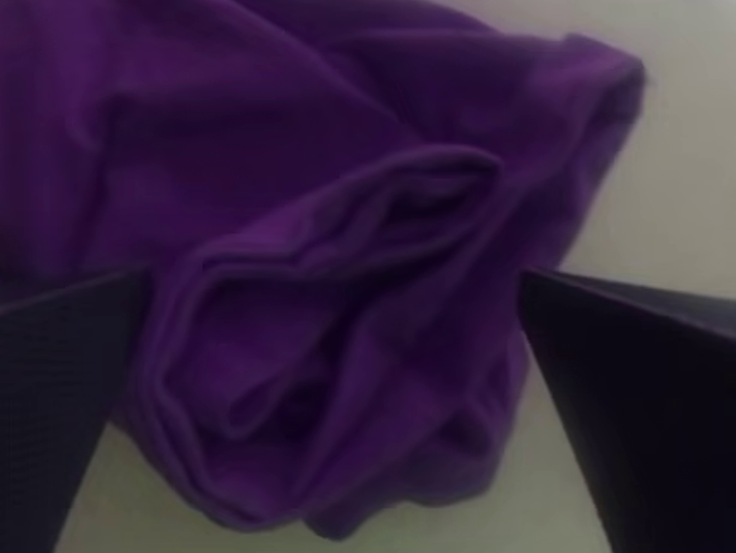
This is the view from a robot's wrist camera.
In this picture, how far from the camera is the spot at (599, 388)? Give it in centimetres.
=> ~8 centimeters
In this picture, how far from the camera is the t-shirt at (187, 107)? Give it in centimetres.
=> ~15 centimeters
In this picture, how far from the camera is the spot at (642, 241)? Give it in centimetres.
=> ~22 centimeters
In this picture, how far from the camera is the spot at (597, 230)? Give it in centimetres.
=> ~22 centimeters
In this picture, how far from the camera is the spot at (112, 97)? Give it in centimetres.
=> ~15 centimeters
